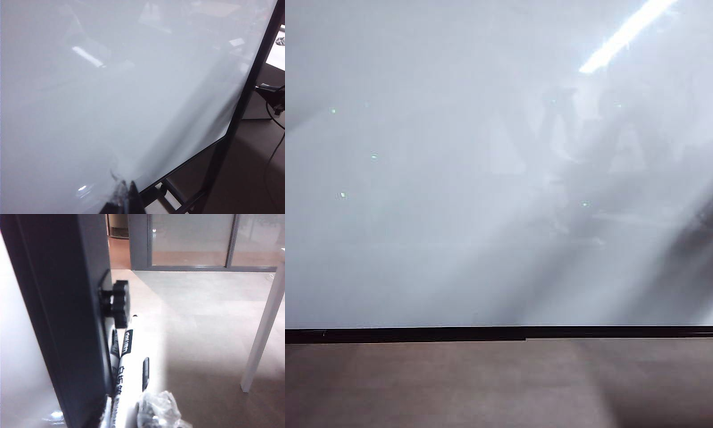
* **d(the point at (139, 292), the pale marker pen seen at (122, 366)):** 6.7 ft.
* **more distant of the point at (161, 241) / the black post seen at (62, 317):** The point at (161, 241).
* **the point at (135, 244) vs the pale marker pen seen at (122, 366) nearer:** The pale marker pen seen at (122, 366).
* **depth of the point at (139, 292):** 7.0 ft.
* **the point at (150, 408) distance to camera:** 0.3 ft.
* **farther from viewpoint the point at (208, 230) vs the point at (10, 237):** The point at (208, 230).
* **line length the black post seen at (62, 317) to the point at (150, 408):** 0.2 ft.
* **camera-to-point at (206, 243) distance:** 8.3 ft.
